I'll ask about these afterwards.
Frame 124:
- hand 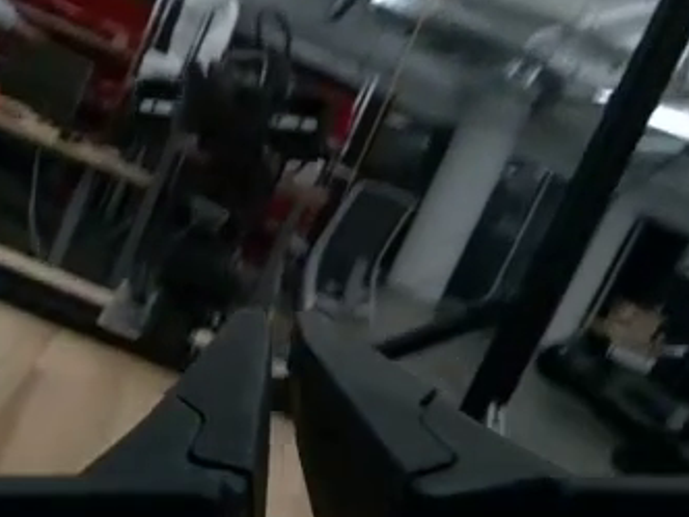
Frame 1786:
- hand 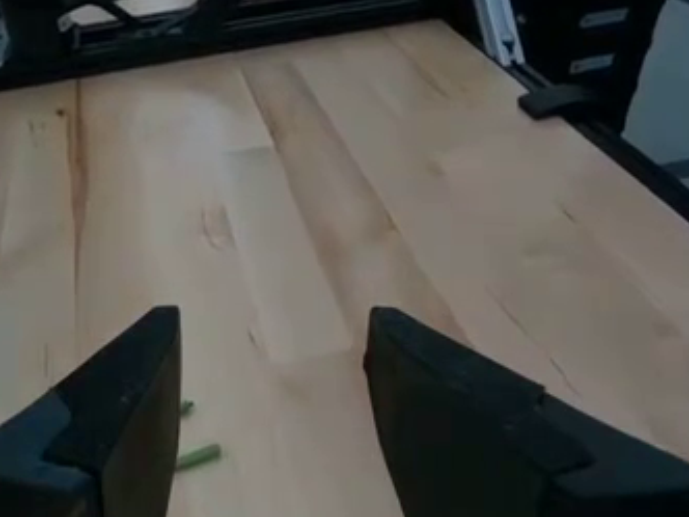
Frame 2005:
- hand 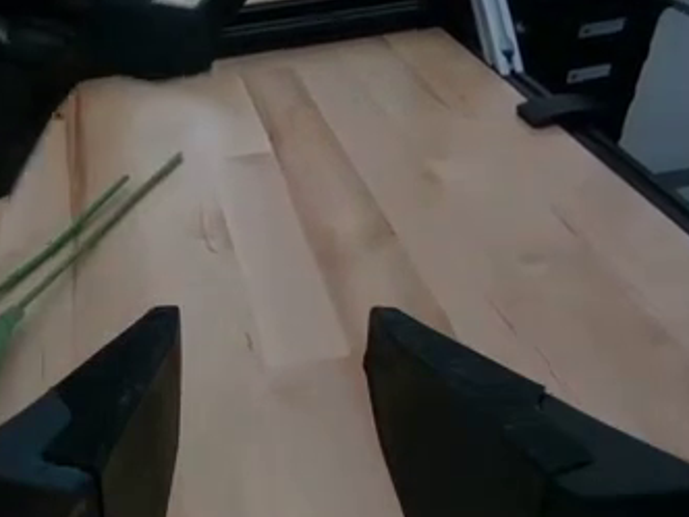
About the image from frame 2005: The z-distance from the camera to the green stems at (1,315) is 0.34 m.
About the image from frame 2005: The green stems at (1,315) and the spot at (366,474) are 0.21 m apart.
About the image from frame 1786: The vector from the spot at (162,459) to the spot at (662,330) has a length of 0.30 m.
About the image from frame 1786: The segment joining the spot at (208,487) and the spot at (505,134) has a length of 0.31 m.
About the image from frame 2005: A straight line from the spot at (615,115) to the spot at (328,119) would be 0.38 m long.
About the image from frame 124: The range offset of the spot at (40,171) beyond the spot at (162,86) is 2.53 m.
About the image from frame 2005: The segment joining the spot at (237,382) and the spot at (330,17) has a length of 0.40 m.
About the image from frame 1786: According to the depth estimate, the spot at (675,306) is 0.35 m from the camera.
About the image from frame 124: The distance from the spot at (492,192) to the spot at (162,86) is 4.51 m.
